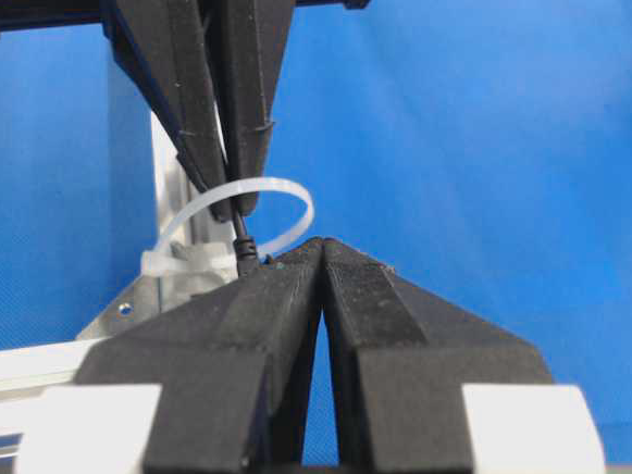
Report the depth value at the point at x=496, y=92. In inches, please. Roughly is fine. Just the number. 14
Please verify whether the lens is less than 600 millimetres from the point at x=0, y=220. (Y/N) Y
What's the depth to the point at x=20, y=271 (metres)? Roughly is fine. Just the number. 0.27
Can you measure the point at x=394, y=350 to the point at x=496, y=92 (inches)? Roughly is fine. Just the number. 12
